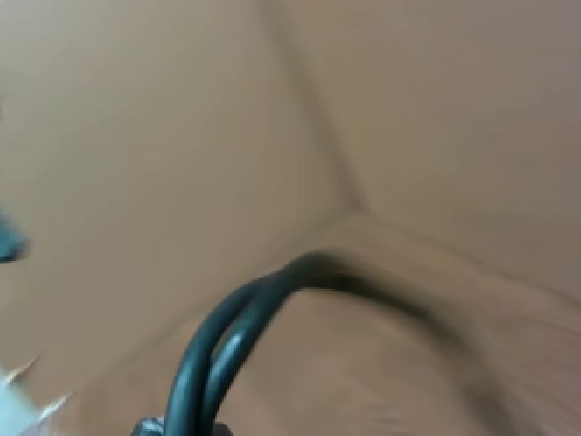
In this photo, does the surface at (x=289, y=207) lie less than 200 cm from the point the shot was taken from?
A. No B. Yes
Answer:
B.
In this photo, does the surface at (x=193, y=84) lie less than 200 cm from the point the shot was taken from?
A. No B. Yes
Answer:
B.
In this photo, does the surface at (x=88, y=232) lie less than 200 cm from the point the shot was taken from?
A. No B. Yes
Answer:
B.
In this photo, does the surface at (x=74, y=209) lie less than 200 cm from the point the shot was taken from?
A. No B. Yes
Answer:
B.
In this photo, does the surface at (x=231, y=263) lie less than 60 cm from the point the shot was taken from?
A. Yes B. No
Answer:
B.
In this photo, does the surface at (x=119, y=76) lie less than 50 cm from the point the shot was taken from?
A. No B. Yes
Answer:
A.
